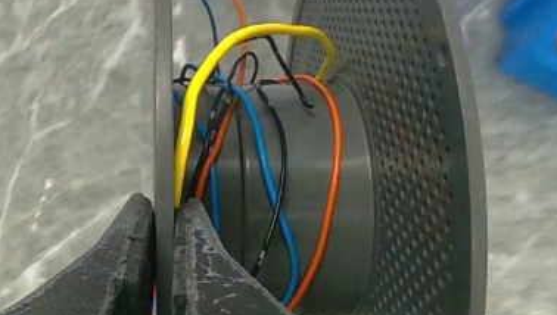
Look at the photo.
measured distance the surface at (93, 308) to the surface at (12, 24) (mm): 414
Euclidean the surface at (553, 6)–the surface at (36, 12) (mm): 374
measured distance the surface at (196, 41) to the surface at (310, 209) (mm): 315
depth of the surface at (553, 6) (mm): 476
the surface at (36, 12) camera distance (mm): 448
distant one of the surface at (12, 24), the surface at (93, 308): surface at (12, 24)
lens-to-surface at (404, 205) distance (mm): 169
